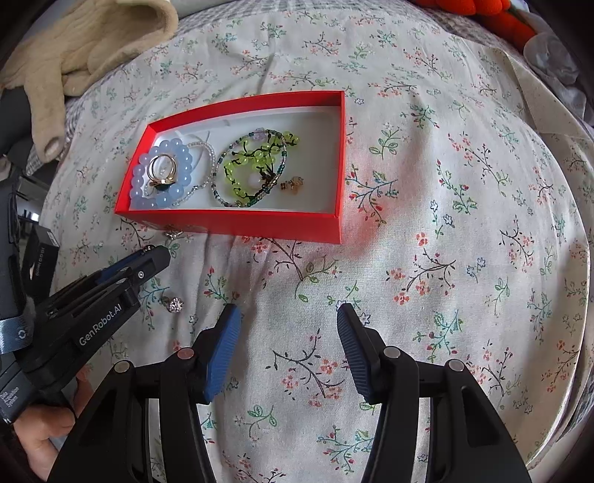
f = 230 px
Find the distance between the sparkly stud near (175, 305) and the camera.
17.4cm
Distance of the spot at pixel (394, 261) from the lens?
14.9cm
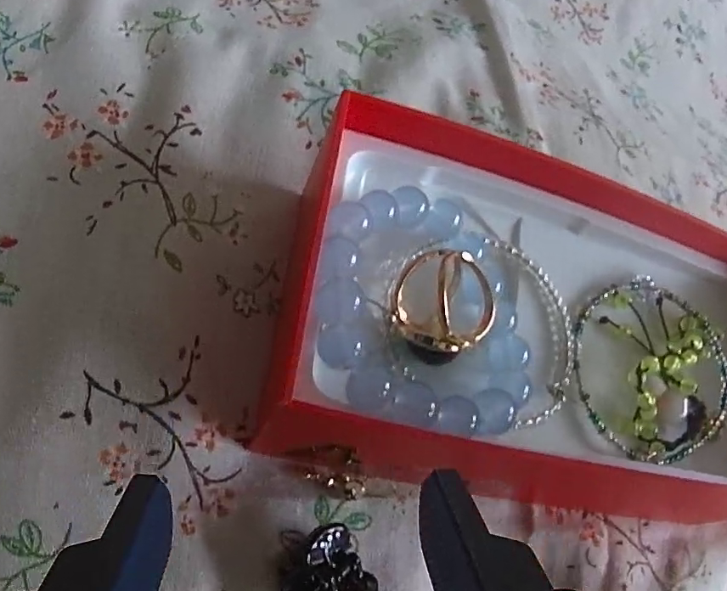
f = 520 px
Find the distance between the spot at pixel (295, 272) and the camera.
17.1cm
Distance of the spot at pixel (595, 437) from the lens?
17.1cm
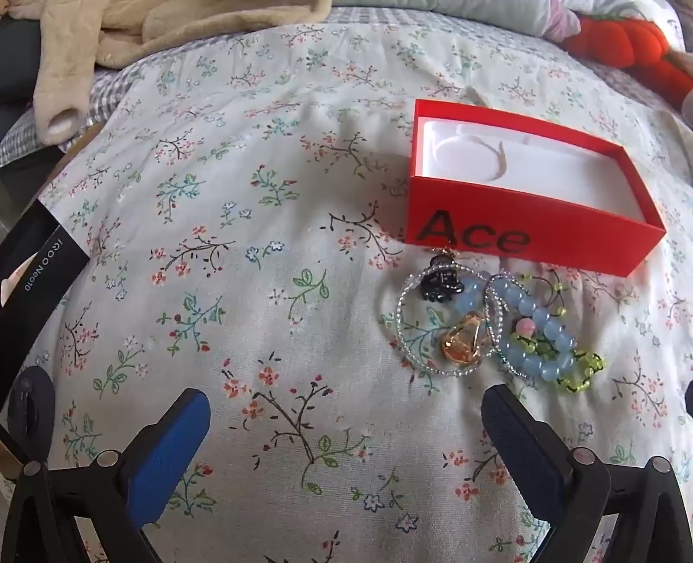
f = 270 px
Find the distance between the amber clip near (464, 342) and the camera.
16.3cm
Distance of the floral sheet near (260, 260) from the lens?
18.9cm
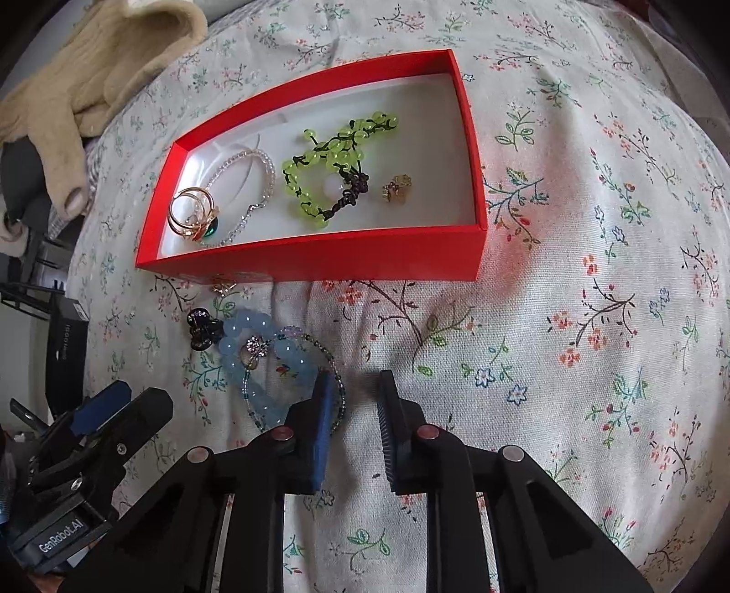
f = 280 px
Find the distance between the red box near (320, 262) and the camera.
11.0cm
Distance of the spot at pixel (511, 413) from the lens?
10.3cm
